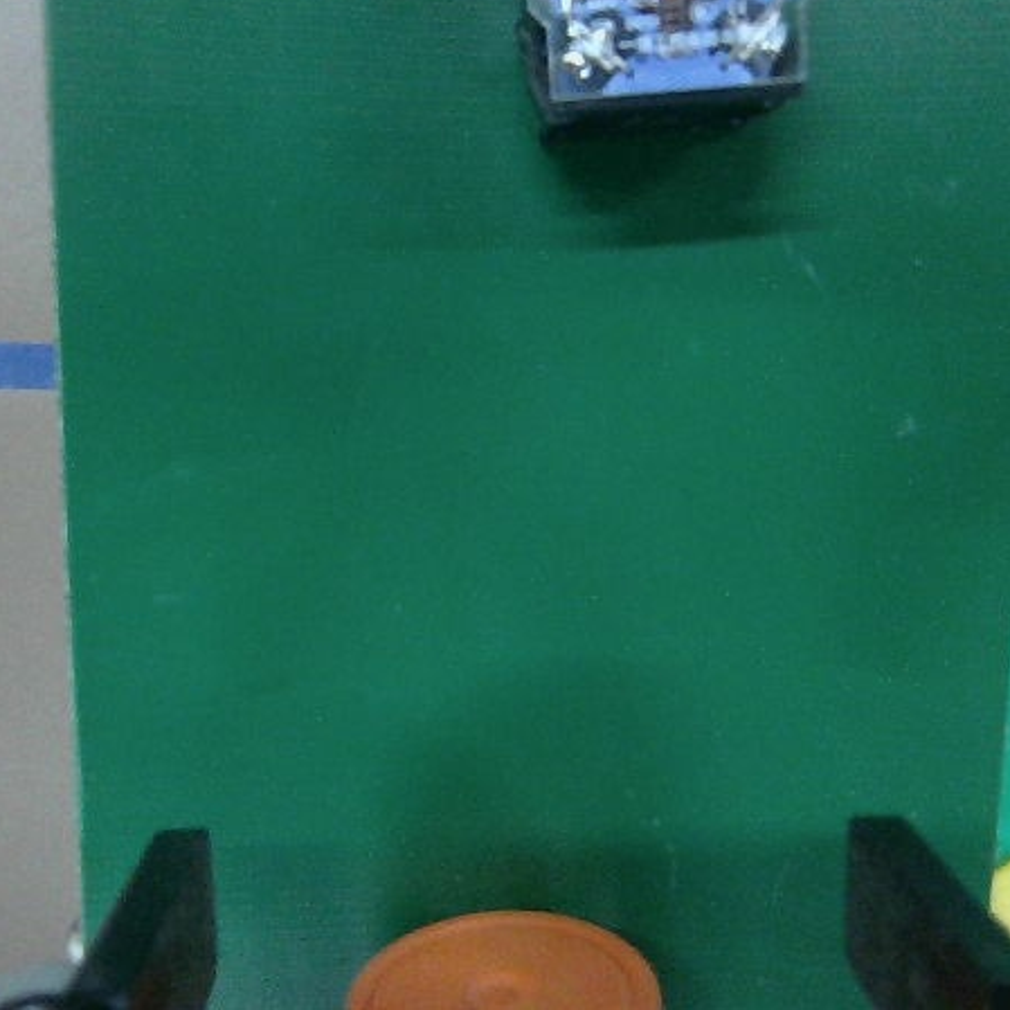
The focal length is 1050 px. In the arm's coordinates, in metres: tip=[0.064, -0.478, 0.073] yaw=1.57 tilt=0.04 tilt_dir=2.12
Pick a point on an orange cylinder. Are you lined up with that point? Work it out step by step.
Orange cylinder: pixel (496, 970)
Where the gripper would land: (517, 824)
Error right in the image ≈ -0.004 m
Error up in the image ≈ -0.022 m
Image right, in the arm's axes = (cos(yaw), sin(yaw)) = (cos(1.57), sin(1.57)) = (0.001, 1.000)
Image up, in the arm's axes = (-sin(yaw), cos(yaw)) = (-1.000, 0.001)
Move = error right · image right + error up · image up = -0.004 · (0.001, 1.000) + (-0.022) · (-1.000, 0.001) = (0.022, -0.004) m
New position = tip + move = (0.064, -0.478) + (0.022, -0.004) = (0.086, -0.482) m
Length of the move = √(0.022² + (-0.004)²) = 0.022 m
Lined up (within 0.02 m)? 0.022 ≥ 0.02, so no
